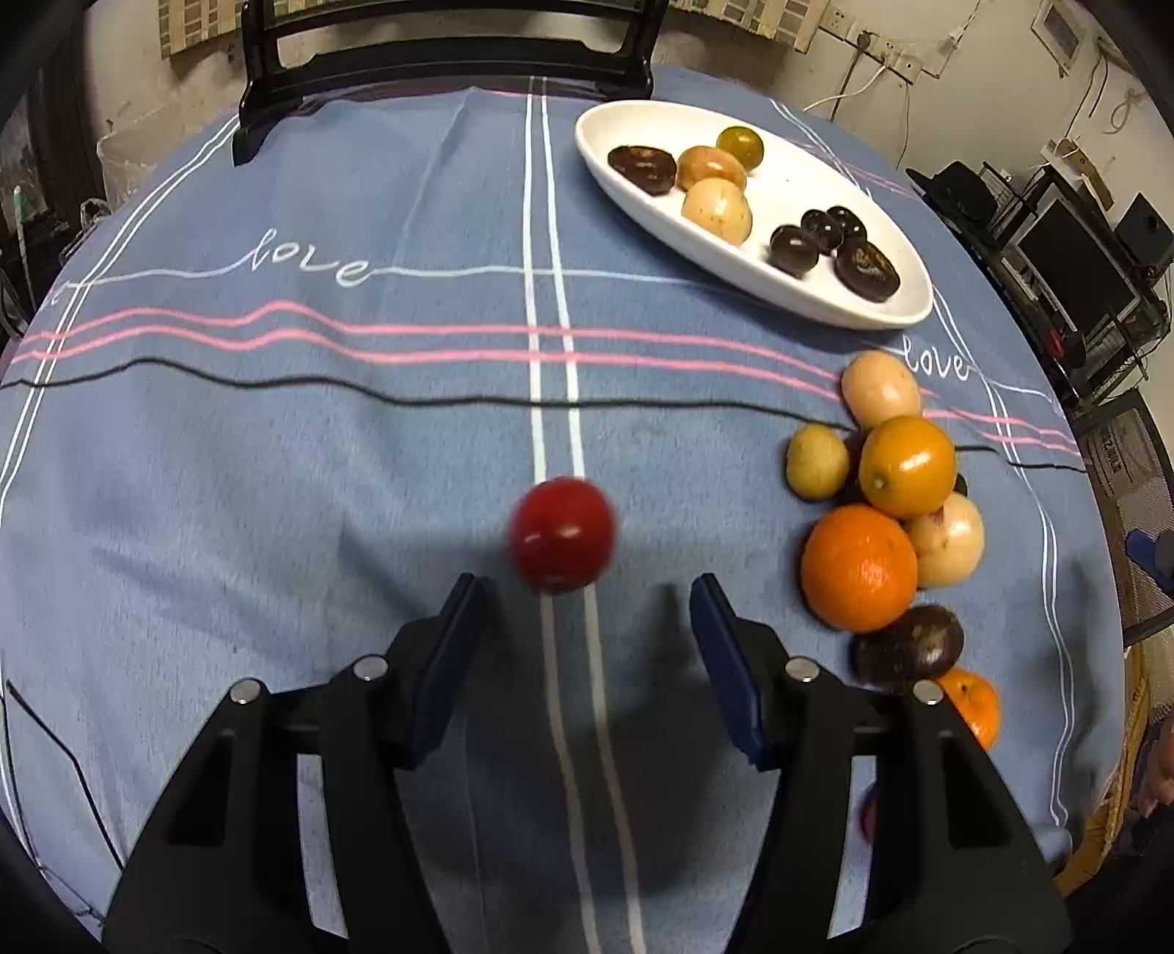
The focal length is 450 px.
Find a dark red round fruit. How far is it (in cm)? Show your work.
Location: (564, 521)
Endpoints: (545, 482), (580, 587)
Apparent size = sqrt((580 - 545)^2 + (587 - 482)^2) = 111 px
Actual size ≈ 2.9 cm
Depth = focal length * actual size / apparent size = 450 * 2.9 / 111 = 11.8 cm
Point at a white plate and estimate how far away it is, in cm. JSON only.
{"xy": [792, 183], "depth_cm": 29.5}
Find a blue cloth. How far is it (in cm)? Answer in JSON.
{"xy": [312, 505], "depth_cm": 12.3}
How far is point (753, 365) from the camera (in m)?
0.187
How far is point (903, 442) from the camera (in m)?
0.122
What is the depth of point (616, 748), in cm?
11.1
